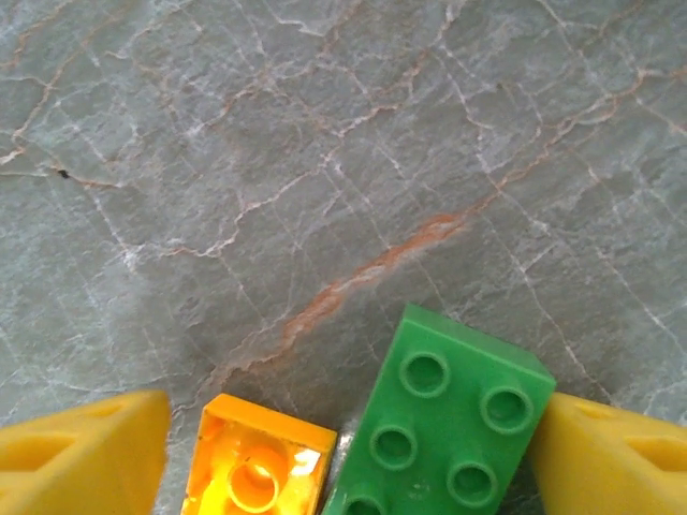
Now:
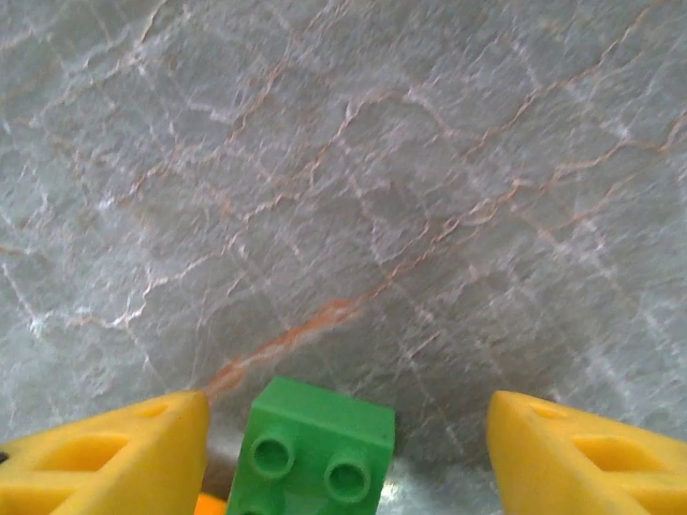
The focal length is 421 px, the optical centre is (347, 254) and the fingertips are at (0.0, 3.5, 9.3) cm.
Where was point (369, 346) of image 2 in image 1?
[478, 262]
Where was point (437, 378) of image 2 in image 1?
[554, 293]
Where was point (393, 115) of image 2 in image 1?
[499, 11]
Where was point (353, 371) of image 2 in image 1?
[461, 290]
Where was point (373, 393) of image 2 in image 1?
[483, 312]
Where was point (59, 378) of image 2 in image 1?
[154, 310]
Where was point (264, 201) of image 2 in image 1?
[360, 114]
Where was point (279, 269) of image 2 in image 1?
[378, 186]
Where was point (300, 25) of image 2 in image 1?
out of view
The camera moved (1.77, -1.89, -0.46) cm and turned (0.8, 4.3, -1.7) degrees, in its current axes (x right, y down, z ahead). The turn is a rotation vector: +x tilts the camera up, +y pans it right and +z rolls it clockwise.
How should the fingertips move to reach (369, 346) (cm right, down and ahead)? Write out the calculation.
Match in image 1: (478, 262)
Lens distortion: small
Without the rotation = (478, 262) rotated by (-0.8, -4.3, 1.7) degrees = (444, 271)
Disparity in x = 444 - 369 = 75 px
Pixels from centre = 444 - 347 = 97 px
Depth = (focal length * move right - pixels from centre * move ahead) / disparity = (421 * 1.77 - 97 * (-0.46)) / 75 = (745.17 - (-44.62)) / 75 = 789.79 / 75 = 10.5 cm
Right of the camera = (x - centre x) * depth / focal length = (369 - 347) * 10.5 / 421 = 0.5 cm
Down from the camera = (y - centre y) * depth / focal length = (346 - 254) * 10.5 / 421 = 2.3 cm
From the fingertips = (right, down, depth) - fingertips = (0.5, 2.3, 10.5) - (0.0, 3.5, 9.3) = (0.5, -1.2, 1.2) cm
Would the fingertips close on that exact spot? no
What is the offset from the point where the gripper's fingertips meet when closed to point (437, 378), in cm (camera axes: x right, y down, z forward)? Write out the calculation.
Match in image 1: (554, 293)
Lens distortion: small
Without the rotation = (554, 293) rotated by (-0.8, -4.3, 1.7) degrees = (515, 303)
Disparity in x = 515 - 437 = 78 px
Pixels from centre = 515 - 347 = 168 px
Depth = (focal length * move right - pixels from centre * move ahead) / disparity = (421 * 1.77 - 168 * (-0.46)) / 78 = (745.17 - (-77.28)) / 78 = 822.45 / 78 = 10.5 cm
Right of the camera = (x - centre x) * depth / focal length = (437 - 347) * 10.5 / 421 = 2.2 cm
Down from the camera = (y - centre y) * depth / focal length = (378 - 254) * 10.5 / 421 = 3.1 cm
From the fingertips = (right, down, depth) - fingertips = (2.2, 3.1, 10.5) - (0.0, 3.5, 9.3) = (2.2, -0.4, 1.2) cm
Would the fingertips close on that exact spot? maybe
